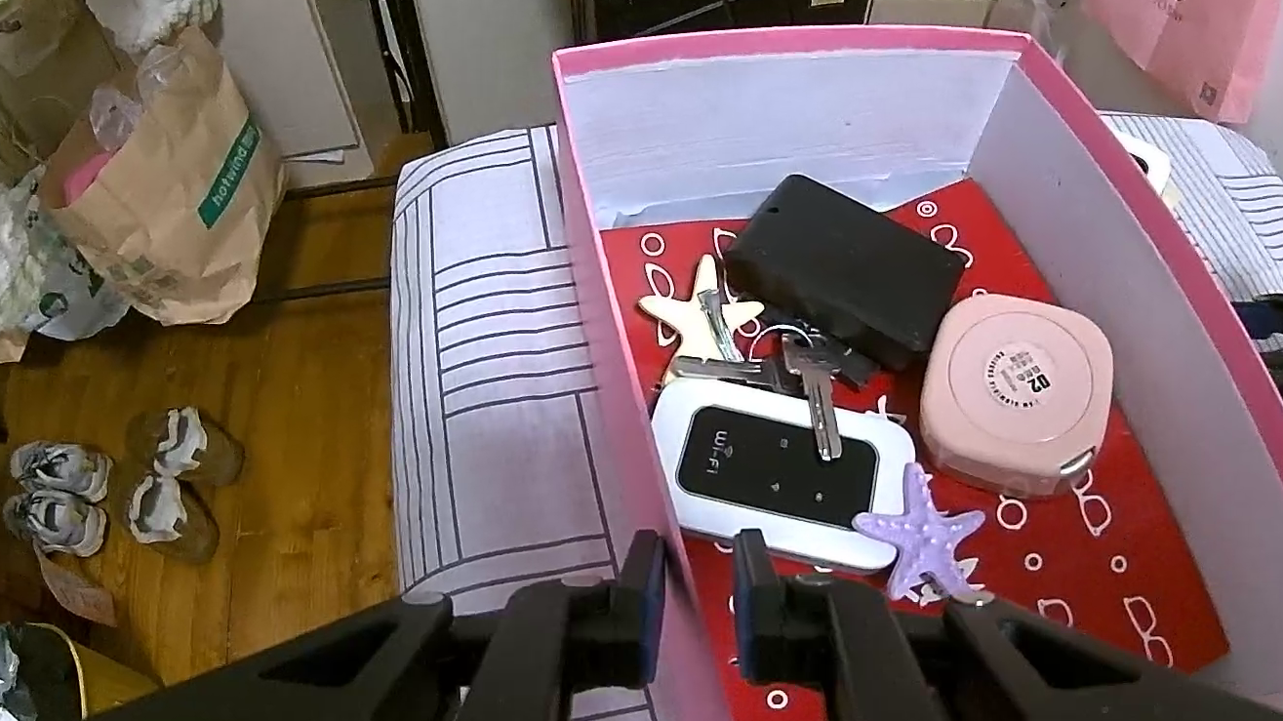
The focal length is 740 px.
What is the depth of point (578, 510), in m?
0.256
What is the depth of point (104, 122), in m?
0.655
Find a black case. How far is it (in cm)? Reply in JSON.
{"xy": [843, 273], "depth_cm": 28.8}
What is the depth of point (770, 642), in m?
0.095
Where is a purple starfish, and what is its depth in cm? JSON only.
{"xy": [921, 541], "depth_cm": 24.2}
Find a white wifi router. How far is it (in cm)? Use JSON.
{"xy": [780, 473], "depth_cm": 25.6}
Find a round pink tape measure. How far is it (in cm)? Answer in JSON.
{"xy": [1019, 400], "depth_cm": 24.9}
